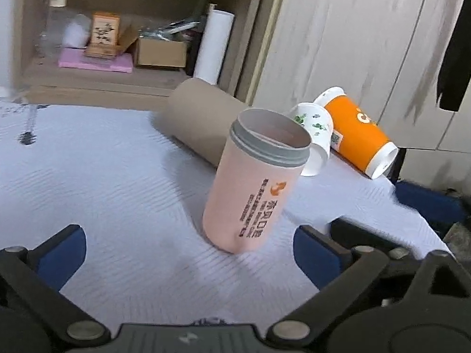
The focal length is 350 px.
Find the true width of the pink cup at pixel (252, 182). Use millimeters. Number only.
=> 58
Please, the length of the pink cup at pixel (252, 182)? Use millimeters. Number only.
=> 120
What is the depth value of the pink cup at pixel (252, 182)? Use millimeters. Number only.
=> 243
